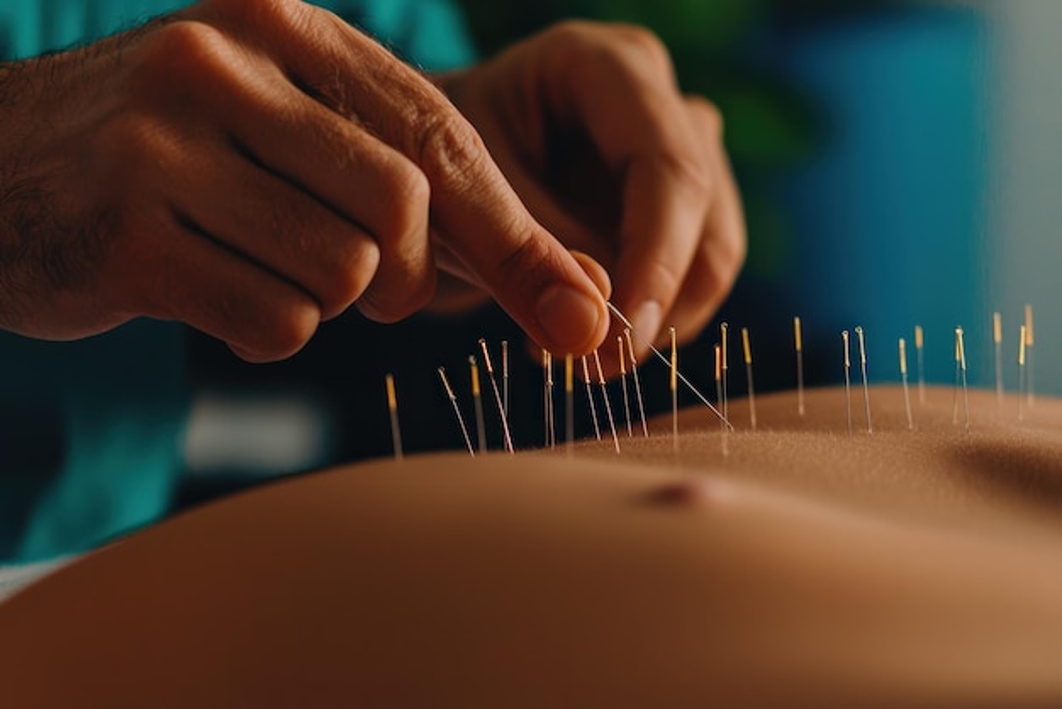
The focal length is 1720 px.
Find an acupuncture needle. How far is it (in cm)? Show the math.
Position in the image: (667, 363)
Endpoints: (606, 302), (732, 426)
Span in pixels = sqrt((732 - 606)**2 + (426 - 302)**2) = 177 px
Physical span ~ 3.8 cm
Distance = focal length * physical span / span in pixels = 1720 * 3.8 / 177 = 36.9 cm
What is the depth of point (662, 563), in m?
0.241
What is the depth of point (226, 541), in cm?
25.6
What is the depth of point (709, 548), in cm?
24.3
